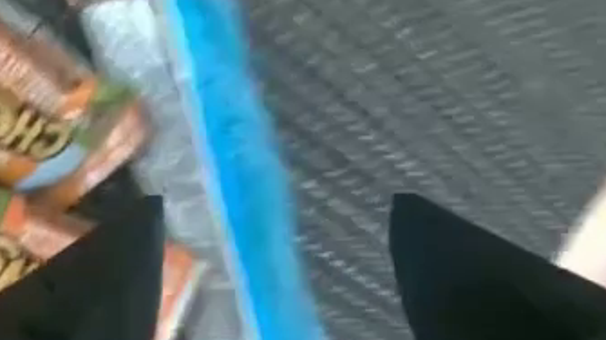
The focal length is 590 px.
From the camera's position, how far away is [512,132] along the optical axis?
0.201 metres

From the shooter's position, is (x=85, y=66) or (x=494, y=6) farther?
(x=494, y=6)

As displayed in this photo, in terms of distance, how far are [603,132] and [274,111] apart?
0.124 metres

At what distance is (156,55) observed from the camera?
0.405ft

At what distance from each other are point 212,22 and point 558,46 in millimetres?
125

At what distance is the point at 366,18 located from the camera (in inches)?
6.59

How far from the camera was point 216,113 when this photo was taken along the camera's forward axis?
127 mm

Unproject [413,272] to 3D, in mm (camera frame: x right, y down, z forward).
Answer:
(18, 16, 101)

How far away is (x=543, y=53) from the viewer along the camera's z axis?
0.197m

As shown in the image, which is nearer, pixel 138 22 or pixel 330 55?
pixel 138 22

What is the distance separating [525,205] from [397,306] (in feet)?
0.184

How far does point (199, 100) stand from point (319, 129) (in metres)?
0.053

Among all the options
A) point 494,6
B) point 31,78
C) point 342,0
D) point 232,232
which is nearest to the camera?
point 31,78

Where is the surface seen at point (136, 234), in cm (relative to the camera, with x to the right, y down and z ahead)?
(-2.5, 1.0, 8.7)

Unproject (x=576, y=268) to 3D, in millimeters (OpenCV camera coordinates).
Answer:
(97, 35, 230)

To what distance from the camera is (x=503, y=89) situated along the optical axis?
19.4 centimetres

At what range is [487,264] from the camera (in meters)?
0.082

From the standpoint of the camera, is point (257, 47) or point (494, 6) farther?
point (494, 6)

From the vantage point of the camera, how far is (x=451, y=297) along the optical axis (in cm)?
8.9

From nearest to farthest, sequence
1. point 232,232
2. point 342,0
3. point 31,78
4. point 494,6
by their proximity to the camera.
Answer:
point 31,78 < point 232,232 < point 342,0 < point 494,6

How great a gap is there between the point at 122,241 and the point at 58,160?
0.052 meters

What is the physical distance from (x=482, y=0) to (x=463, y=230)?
0.109 metres

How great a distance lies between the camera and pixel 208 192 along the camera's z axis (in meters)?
0.134
